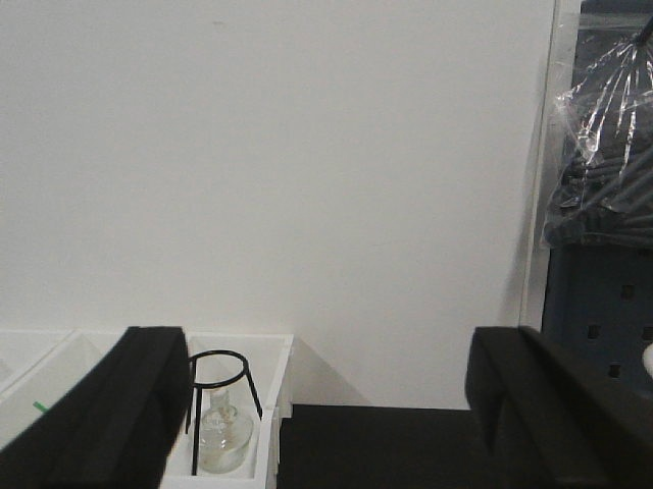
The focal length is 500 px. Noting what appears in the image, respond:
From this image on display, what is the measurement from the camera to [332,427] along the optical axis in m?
0.694

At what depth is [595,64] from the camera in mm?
570

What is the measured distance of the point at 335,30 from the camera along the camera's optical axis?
61.2 centimetres

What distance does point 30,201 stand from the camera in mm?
689

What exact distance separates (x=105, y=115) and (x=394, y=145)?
37.1cm

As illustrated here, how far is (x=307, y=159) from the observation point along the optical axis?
65.4 centimetres

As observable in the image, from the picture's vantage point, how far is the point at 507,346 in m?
0.102

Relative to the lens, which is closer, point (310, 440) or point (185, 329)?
point (310, 440)

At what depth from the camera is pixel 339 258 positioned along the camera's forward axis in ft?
2.249

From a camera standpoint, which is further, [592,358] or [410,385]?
[410,385]

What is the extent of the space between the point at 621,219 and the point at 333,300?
1.184 ft

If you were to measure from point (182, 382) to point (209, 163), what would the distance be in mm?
581

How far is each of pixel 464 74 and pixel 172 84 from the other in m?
0.361

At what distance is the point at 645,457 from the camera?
66 millimetres

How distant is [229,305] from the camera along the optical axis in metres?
0.712

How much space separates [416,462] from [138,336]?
60.6 centimetres

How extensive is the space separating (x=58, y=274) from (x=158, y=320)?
0.495ft

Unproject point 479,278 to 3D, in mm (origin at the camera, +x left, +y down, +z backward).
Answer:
(-208, 67, -682)

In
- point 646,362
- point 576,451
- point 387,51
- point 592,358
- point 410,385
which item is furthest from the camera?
point 410,385

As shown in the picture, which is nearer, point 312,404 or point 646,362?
point 646,362

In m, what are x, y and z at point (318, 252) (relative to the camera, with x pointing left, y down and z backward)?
(0.007, 0.032, -0.685)

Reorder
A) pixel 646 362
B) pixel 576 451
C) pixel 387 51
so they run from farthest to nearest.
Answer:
pixel 387 51, pixel 646 362, pixel 576 451

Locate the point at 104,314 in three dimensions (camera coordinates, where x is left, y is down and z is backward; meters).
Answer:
(0.313, 0.122, -0.727)
